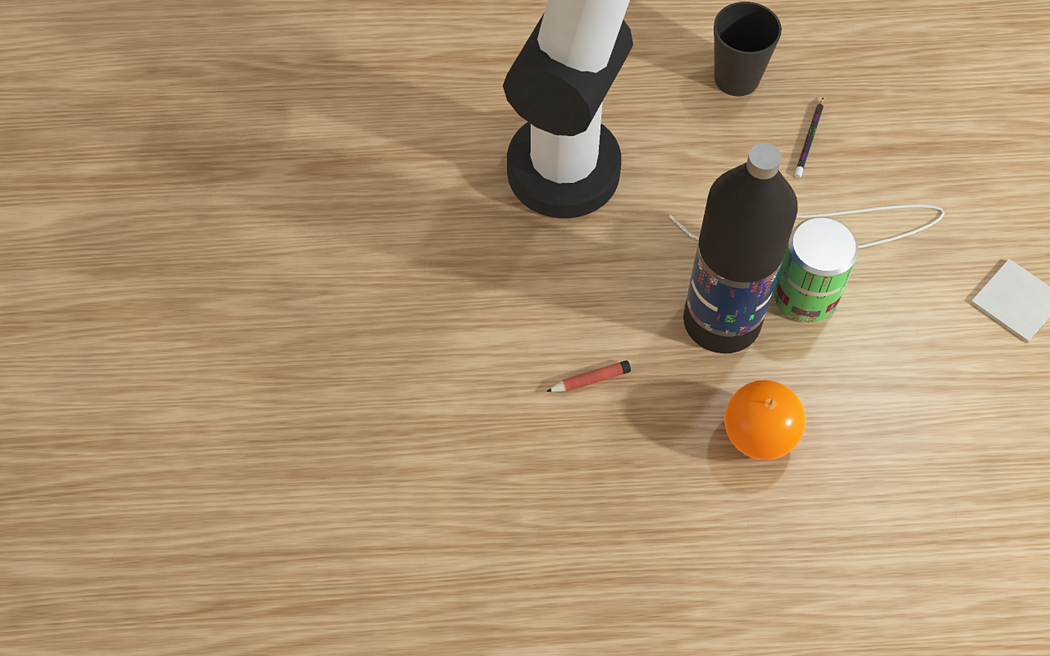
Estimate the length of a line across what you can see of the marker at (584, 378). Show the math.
Physical span ≈ 9.4 cm
Edges: (547, 390), (629, 365)
Apparent span = √((629 − 547)² + (390 − 365)²) = 86 px
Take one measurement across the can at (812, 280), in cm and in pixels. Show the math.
Physical span ≈ 12.3 cm
Edges: (799, 320), (833, 218)
Apparent span = √((833 − 799)² + (320 − 218)²) = 108 px
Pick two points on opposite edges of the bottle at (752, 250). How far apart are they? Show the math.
Physical span ≈ 8.5 cm
Edges: (700, 234), (782, 260)
Apparent span = √((782 − 700)² + (260 − 234)²) = 86 px
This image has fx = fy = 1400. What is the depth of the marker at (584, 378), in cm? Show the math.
Depth = focal length × physical span / apparent span = 1400 × 9.4 / 86 = 153.0 cm
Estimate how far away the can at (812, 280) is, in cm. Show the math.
Depth = focal length × physical span / apparent span = 1400 × 12.3 / 108 = 159.4 cm
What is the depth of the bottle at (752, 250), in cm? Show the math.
Depth = focal length × physical span / apparent span = 1400 × 8.5 / 86 = 138.4 cm
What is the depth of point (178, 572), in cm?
143.0
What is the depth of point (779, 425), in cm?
143.2
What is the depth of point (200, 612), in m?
1.410
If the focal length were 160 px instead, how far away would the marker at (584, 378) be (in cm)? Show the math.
Depth = focal length × physical span / apparent span = 160 × 9.4 / 86 = 17.5 cm
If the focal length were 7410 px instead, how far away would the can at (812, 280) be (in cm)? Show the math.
Depth = focal length × physical span / apparent span = 7410 × 12.3 / 108 = 843.9 cm
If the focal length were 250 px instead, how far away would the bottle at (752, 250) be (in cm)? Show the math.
Depth = focal length × physical span / apparent span = 250 × 8.5 / 86 = 24.7 cm
